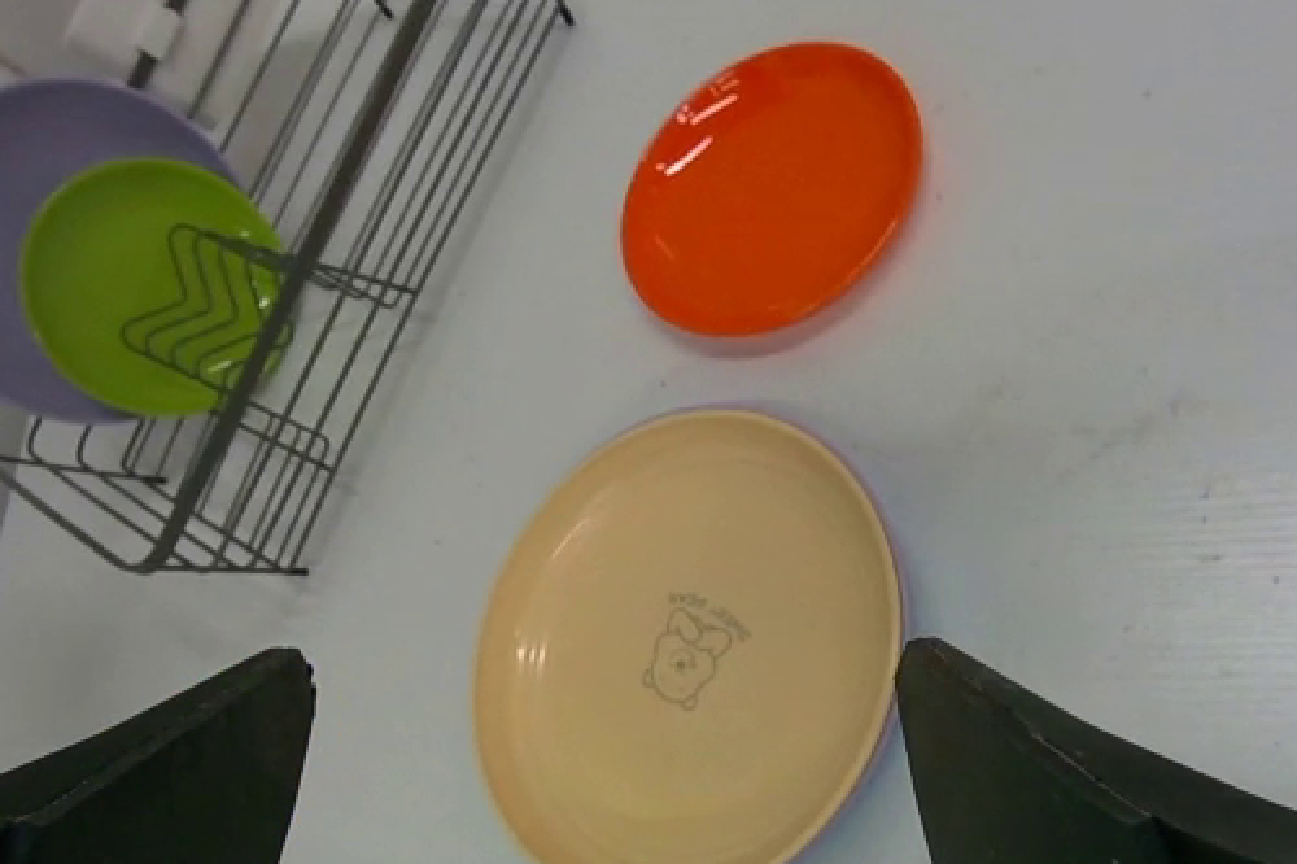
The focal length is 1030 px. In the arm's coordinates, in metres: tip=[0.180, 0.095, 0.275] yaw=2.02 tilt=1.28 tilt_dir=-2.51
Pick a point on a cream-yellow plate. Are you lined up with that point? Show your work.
Cream-yellow plate: at (693, 626)
Where the gripper would land, going straight down: (1011, 804)
Error right in the picture ~ -0.111 m
Error up in the picture ~ 0.077 m
Picture right, in the arm's axes = (cos(yaw), sin(yaw)) = (cos(2.02), sin(2.02)) = (-0.434, 0.901)
Picture up, in the arm's axes = (-sin(yaw), cos(yaw)) = (-0.901, -0.434)
Move = error right * picture right + error up * picture up = -0.111 * (-0.434, 0.901) + 0.077 * (-0.901, -0.434) = (-0.021, -0.133) m
New position = tip + move = (0.180, 0.095) + (-0.021, -0.133) = (0.159, -0.038) m
Length of the move = sqrt((-0.021)**2 + (-0.133)**2) = 0.135 m
Lined up (within 0.02 m)? 0.135 >= 0.02, so no
